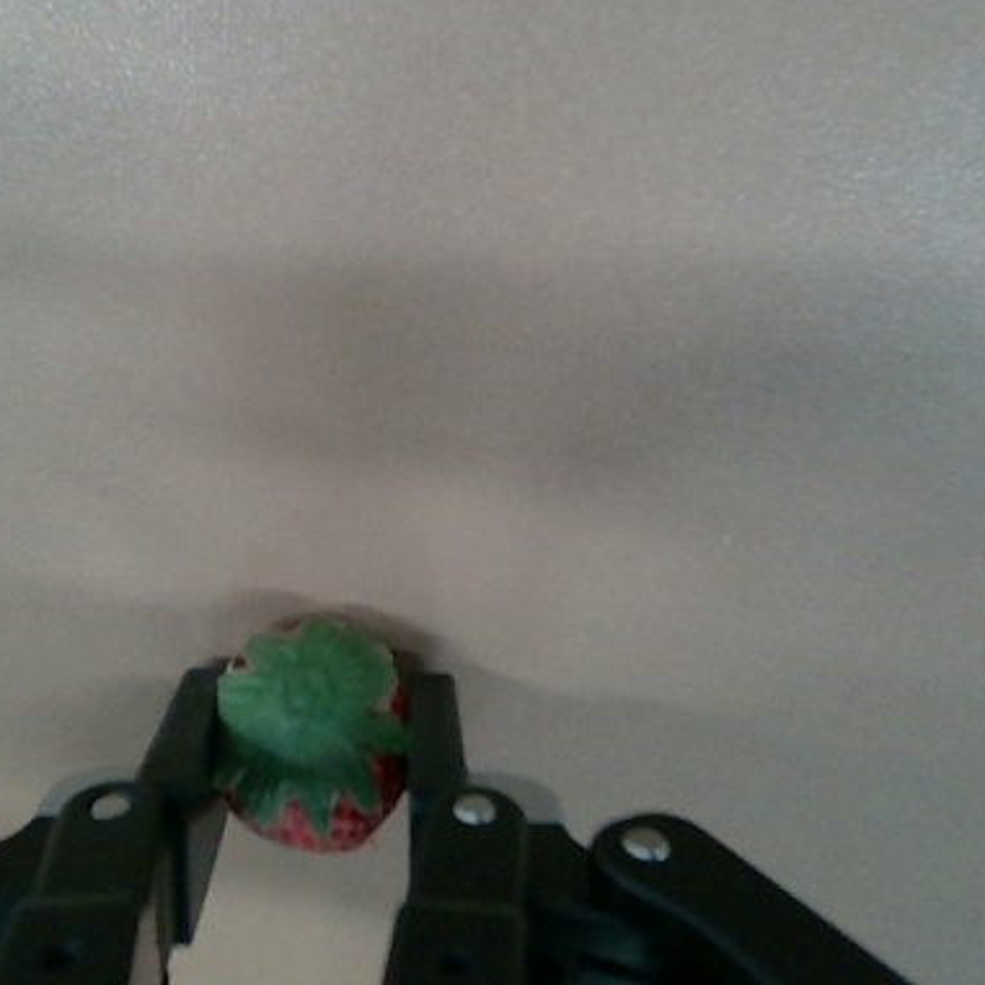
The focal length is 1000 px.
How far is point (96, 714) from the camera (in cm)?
16.2
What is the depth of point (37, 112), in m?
0.142
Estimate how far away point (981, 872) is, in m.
0.167
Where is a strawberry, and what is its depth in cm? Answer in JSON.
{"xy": [311, 701], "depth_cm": 13.7}
